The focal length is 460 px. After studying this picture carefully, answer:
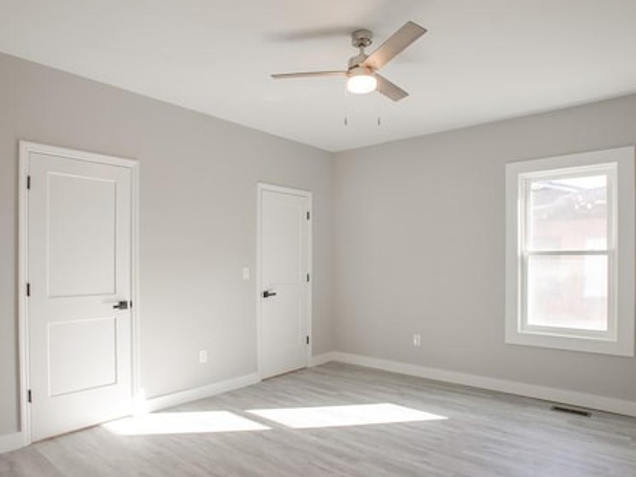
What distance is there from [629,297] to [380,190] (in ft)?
8.88

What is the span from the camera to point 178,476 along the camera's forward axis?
2.69 metres

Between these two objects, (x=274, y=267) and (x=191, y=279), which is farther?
(x=274, y=267)

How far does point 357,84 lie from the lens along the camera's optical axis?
2953mm

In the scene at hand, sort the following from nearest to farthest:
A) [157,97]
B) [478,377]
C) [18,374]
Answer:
1. [18,374]
2. [157,97]
3. [478,377]

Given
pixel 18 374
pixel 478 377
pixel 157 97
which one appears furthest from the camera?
pixel 478 377

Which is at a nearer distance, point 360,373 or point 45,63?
point 45,63

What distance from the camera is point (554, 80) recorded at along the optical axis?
3806mm

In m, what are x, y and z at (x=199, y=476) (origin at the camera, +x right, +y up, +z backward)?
(-0.74, -1.47, -2.70)

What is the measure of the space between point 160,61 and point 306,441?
295 cm

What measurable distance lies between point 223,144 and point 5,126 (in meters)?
1.99

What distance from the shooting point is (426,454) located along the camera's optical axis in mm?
3094

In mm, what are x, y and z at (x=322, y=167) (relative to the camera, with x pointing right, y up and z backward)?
(40, 900, -5953)

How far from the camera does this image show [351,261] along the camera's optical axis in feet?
19.4

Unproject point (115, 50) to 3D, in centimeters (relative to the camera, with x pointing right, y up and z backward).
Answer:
(-138, 127, -309)

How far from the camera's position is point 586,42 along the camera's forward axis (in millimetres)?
3196

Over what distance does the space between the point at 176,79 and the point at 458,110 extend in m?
2.59

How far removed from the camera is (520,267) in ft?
15.3

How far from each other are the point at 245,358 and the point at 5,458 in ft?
7.72

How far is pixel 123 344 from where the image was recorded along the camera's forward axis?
3.69m

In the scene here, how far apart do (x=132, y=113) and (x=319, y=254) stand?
9.39 ft

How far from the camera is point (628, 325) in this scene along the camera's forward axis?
407 cm

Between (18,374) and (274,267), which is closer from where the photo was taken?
(18,374)
